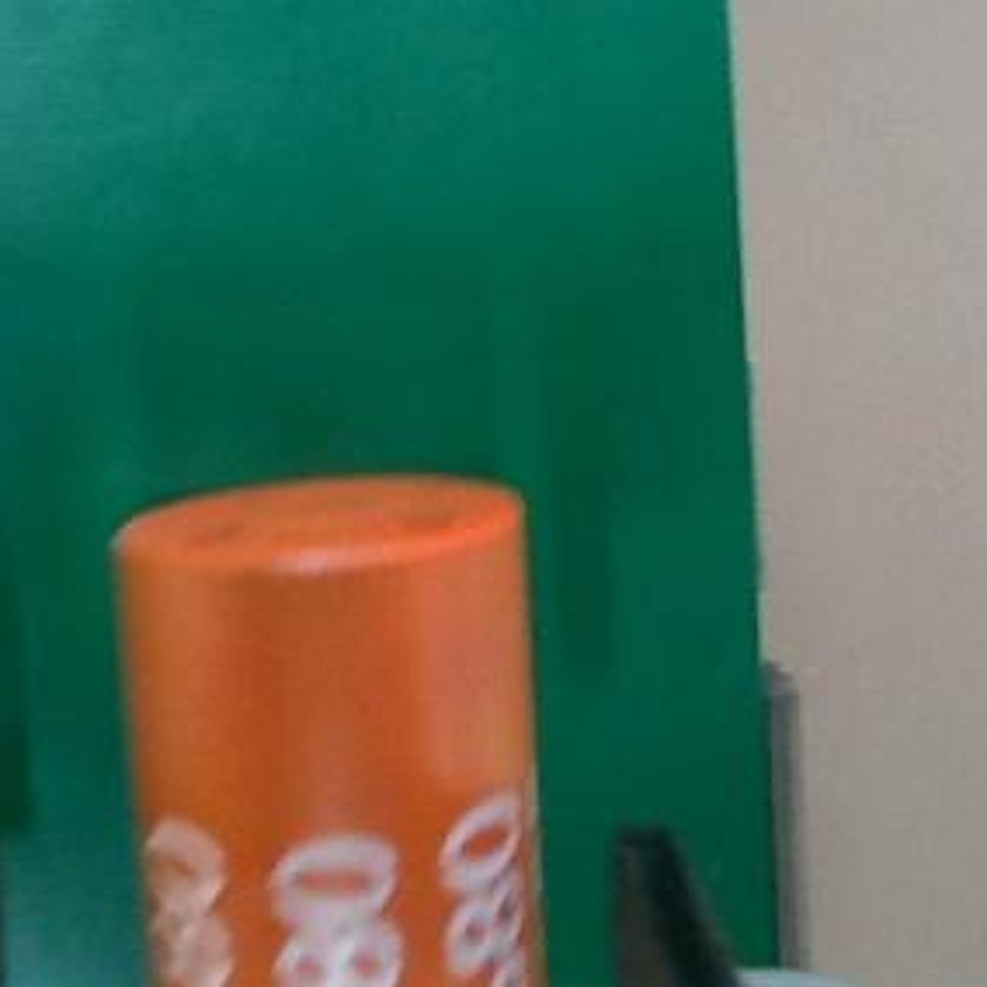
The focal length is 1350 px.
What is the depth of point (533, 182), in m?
0.170
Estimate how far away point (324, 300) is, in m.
0.167
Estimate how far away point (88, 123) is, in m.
0.159
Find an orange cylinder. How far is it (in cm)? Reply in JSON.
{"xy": [321, 832], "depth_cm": 12.5}
